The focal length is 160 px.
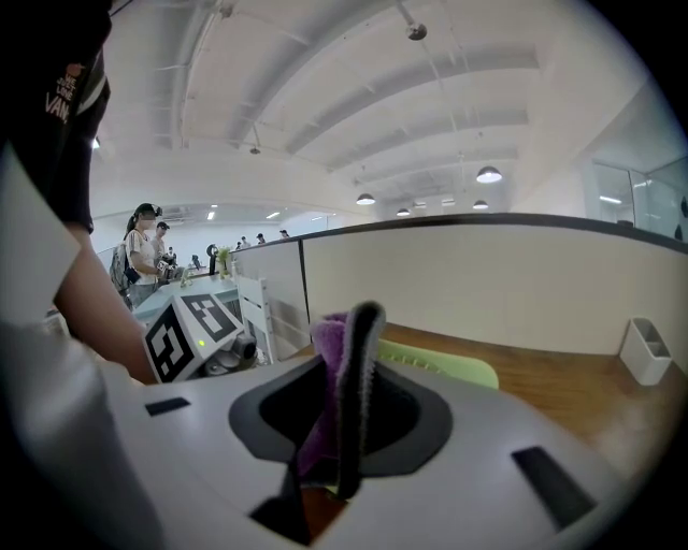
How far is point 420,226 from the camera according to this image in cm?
35.1

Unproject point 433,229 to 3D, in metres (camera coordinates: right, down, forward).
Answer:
(0.199, -0.104, 0.333)

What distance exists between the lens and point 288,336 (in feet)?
2.954

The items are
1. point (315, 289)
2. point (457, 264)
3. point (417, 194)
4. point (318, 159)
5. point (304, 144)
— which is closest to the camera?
point (457, 264)

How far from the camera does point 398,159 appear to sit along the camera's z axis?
3.935 metres

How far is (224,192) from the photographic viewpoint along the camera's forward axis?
124.60 inches

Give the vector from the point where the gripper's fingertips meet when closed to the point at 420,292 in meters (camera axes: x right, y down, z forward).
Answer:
(0.192, -0.010, 0.269)

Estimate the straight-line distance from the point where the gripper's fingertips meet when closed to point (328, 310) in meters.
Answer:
0.517

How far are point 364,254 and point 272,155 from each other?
4781 mm

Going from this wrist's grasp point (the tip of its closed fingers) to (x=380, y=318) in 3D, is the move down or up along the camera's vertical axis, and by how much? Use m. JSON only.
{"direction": "up", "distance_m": 0.028}

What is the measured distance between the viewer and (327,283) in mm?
589

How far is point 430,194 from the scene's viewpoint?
515.8cm

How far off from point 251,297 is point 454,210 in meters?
6.402

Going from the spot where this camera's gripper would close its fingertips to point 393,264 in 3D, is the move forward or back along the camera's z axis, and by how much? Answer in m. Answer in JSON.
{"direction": "forward", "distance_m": 0.305}

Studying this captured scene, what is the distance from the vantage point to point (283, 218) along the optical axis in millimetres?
5882

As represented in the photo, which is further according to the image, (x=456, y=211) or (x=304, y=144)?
(x=456, y=211)

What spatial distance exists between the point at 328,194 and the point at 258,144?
2.614 metres

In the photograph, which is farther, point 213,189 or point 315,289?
point 213,189

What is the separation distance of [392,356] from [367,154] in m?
5.128

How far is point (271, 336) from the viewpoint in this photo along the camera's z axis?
0.633m

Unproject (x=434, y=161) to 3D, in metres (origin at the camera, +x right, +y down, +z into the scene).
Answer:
(2.543, -3.247, 3.711)

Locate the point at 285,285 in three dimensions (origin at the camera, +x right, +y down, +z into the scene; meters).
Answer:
(-0.311, 0.052, 0.804)

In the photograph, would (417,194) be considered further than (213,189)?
Yes

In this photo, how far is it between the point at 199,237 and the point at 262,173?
2.978 metres

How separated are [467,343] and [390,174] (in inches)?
224.61

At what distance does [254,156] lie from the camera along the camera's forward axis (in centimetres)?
333.4

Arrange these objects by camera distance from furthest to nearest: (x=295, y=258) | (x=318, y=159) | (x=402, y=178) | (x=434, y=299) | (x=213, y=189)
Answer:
1. (x=402, y=178)
2. (x=318, y=159)
3. (x=213, y=189)
4. (x=295, y=258)
5. (x=434, y=299)
